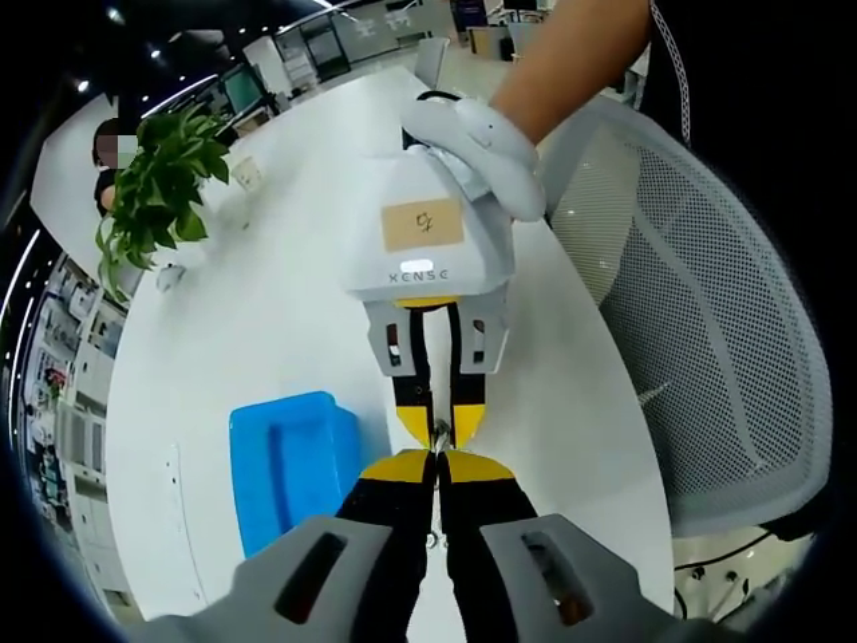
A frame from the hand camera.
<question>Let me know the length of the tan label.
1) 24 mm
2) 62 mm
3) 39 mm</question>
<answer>1) 24 mm</answer>
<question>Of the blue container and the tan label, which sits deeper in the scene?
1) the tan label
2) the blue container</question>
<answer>2) the blue container</answer>
